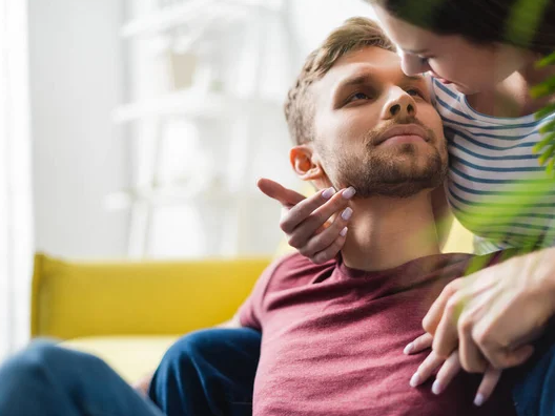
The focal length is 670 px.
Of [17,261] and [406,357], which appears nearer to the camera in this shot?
[406,357]

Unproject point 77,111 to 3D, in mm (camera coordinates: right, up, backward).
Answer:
(-960, 461, -3207)

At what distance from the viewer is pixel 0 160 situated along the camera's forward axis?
286 centimetres

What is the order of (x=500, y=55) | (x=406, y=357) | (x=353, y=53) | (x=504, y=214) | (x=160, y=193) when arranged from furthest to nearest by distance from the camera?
(x=160, y=193), (x=353, y=53), (x=406, y=357), (x=500, y=55), (x=504, y=214)

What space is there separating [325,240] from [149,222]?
2315 millimetres

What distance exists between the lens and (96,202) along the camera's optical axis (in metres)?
3.28

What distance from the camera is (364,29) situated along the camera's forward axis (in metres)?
1.03

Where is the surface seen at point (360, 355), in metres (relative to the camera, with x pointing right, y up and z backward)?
(0.10, -0.19, -0.84)

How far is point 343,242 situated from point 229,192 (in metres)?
1.85

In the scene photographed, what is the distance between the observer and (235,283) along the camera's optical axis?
173cm

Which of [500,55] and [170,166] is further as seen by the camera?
[170,166]

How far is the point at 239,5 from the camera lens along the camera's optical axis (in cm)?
264

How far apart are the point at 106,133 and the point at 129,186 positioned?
0.30m

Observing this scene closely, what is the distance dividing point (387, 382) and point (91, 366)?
0.36 metres

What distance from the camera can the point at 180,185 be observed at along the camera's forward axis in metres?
2.86

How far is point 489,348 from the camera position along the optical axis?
2.10 ft

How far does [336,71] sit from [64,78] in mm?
2429

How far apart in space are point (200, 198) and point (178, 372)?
179cm

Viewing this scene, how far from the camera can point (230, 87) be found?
293 centimetres

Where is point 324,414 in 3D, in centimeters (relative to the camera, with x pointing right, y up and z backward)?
(6, -25, -81)

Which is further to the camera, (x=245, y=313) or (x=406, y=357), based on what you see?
(x=245, y=313)

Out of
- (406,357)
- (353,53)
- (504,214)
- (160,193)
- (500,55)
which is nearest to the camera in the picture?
(504,214)

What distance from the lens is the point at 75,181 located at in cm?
319
